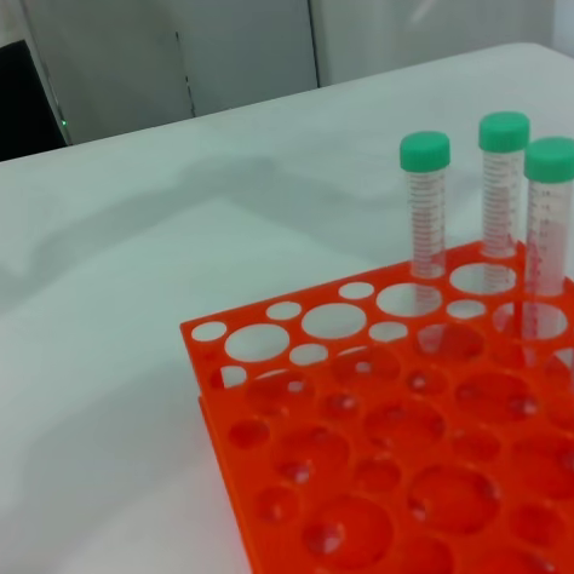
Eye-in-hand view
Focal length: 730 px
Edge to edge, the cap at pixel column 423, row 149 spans 22 millimetres.
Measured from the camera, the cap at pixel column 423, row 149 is 330 millimetres away.
